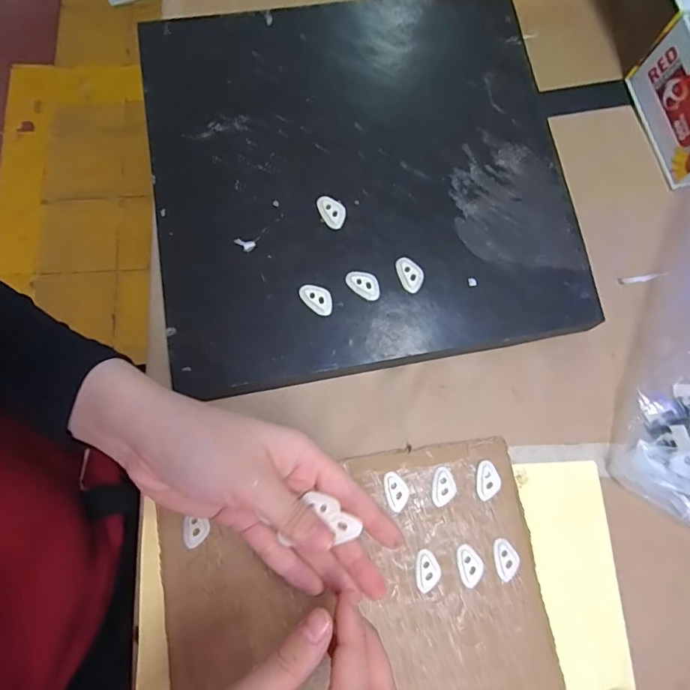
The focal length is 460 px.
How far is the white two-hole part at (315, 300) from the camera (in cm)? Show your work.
Edges: (300, 287), (330, 314)
True span ~ 2.8 cm
Apparent span = sqrt((330 - 300)**2 + (314 - 287)**2) = 40 px
Distance = focal length * true span / apparent span = 460 * 2.8 / 40 = 32.2 cm
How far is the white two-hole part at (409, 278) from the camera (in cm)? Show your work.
Edges: (402, 257), (417, 292)
True span ~ 2.7 cm
Apparent span = sqrt((417 - 402)**2 + (292 - 257)**2) = 38 px
Distance = focal length * true span / apparent span = 460 * 2.7 / 38 = 32.7 cm
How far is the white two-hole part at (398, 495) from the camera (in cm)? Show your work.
Edges: (392, 471), (399, 513)
True span ~ 2.9 cm
Apparent span = sqrt((399 - 392)**2 + (513 - 471)**2) = 43 px
Distance = focal length * true span / apparent span = 460 * 2.9 / 43 = 31.0 cm
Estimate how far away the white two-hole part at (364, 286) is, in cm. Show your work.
Edges: (346, 274), (380, 295)
True span ~ 2.8 cm
Apparent span = sqrt((380 - 346)**2 + (295 - 274)**2) = 40 px
Distance = focal length * true span / apparent span = 460 * 2.8 / 40 = 32.2 cm
